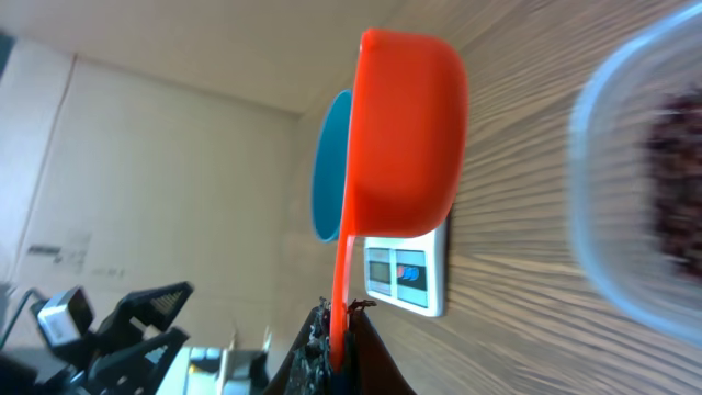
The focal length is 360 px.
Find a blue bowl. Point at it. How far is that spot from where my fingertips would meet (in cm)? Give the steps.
Where the fingertips would meet: at (347, 326), depth ≈ 9.5 cm
Blue bowl: at (332, 146), depth ≈ 46.3 cm
Forward = object depth − fingertip depth = 46.3 − 9.5 = 36.8 cm
Right of the fingertips ≈ -1.9 cm
Down from the fingertips ≈ -9.9 cm
Distance = √(forward² + right² + down²) = √(36.8² + (-1.9)² + (-9.9)²) = 38.2 cm
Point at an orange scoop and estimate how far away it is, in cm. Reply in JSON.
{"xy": [410, 87], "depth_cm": 9.2}
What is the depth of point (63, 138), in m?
0.902
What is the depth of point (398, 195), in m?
0.092
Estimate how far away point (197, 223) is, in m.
1.058
